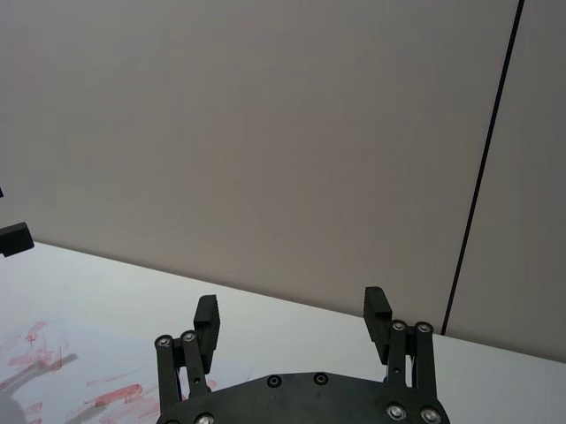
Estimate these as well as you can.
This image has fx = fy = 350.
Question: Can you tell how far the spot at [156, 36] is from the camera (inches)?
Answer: 16.3

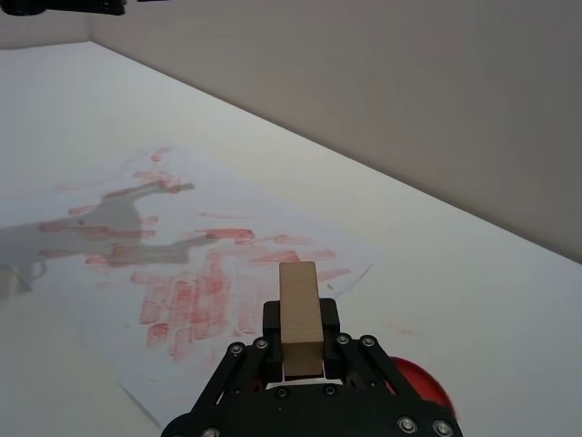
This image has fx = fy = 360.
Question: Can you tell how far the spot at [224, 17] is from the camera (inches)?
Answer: 18.5

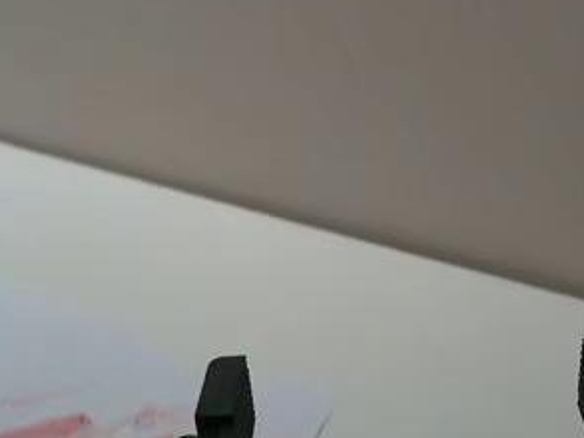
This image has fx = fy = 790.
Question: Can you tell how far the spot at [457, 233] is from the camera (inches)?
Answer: 17.6

